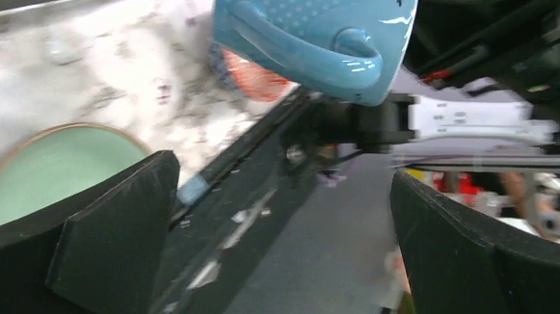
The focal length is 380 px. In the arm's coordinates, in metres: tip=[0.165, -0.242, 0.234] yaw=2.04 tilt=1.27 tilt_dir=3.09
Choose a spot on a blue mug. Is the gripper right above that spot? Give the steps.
Blue mug: pixel (325, 21)
Going straight down, the gripper lands at: (36, 176)
Gap right in the image ≈ 0.037 m
Gap up in the image ≈ 0.077 m
Image right, in the arm's axes = (cos(yaw), sin(yaw)) = (cos(2.04), sin(2.04)) = (-0.452, 0.892)
Image up, in the arm's axes = (-sin(yaw), cos(yaw)) = (-0.892, -0.452)
Move = gap right × image right + gap up × image up = 0.037 × (-0.452, 0.892) + 0.077 × (-0.892, -0.452) = (-0.085, -0.002) m
Goal = tip + move = (0.165, -0.242) + (-0.085, -0.002) = (0.080, -0.244) m
Length of the move = √((-0.085)² + (-0.002)²) = 0.085 m
Lined up (within 0.02 m)? 0.085 ≥ 0.02, so no
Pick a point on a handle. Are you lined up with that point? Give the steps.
Handle: pixel (337, 69)
Going straight down, the gripper lands at: (36, 176)
Gap right in the image ≈ 0.027 m
Gap up in the image ≈ 0.048 m
Image right, in the arm's axes = (cos(yaw), sin(yaw)) = (cos(2.04), sin(2.04)) = (-0.452, 0.892)
Image up, in the arm's axes = (-sin(yaw), cos(yaw)) = (-0.892, -0.452)
Move = gap right × image right + gap up × image up = 0.027 × (-0.452, 0.892) + 0.048 × (-0.892, -0.452) = (-0.055, 0.002) m
Goal = tip + move = (0.165, -0.242) + (-0.055, 0.002) = (0.110, -0.240) m
Length of the move = √((-0.055)² + 0.002²) = 0.055 m
Lined up (within 0.02 m)? 0.055 ≥ 0.02, so no
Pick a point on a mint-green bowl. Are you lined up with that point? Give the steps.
Mint-green bowl: pixel (67, 159)
Going straight down, the gripper lands at: (36, 176)
Gap right in the image ≈ 0.013 m
Gap up in the image ≈ 0.012 m
Image right, in the arm's axes = (cos(yaw), sin(yaw)) = (cos(2.04), sin(2.04)) = (-0.452, 0.892)
Image up, in the arm's axes = (-sin(yaw), cos(yaw)) = (-0.892, -0.452)
Move = gap right × image right + gap up × image up = 0.013 × (-0.452, 0.892) + 0.012 × (-0.892, -0.452) = (-0.017, 0.006) m
Goal = tip + move = (0.165, -0.242) + (-0.017, 0.006) = (0.148, -0.236) m
Length of the move = √((-0.017)² + 0.006²) = 0.018 m
Lined up (within 0.02 m)? 0.018 < 0.02, so yes
